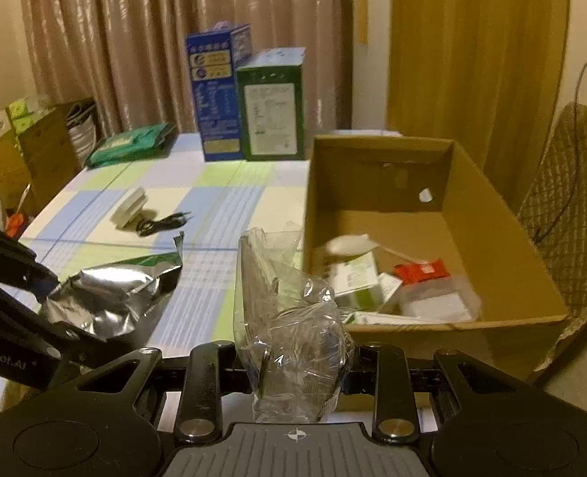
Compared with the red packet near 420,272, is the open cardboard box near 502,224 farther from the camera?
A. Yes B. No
B.
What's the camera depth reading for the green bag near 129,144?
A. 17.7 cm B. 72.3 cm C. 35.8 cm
B.
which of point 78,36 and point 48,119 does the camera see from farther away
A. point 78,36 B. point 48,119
A.
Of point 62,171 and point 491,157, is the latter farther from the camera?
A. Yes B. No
B.
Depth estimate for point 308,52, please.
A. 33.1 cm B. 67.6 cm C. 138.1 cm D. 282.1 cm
C.
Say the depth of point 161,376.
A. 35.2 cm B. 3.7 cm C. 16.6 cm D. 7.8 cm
D.
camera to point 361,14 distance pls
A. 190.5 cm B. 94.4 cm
B.
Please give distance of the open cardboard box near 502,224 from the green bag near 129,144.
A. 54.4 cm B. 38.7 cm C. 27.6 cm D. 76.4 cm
D.
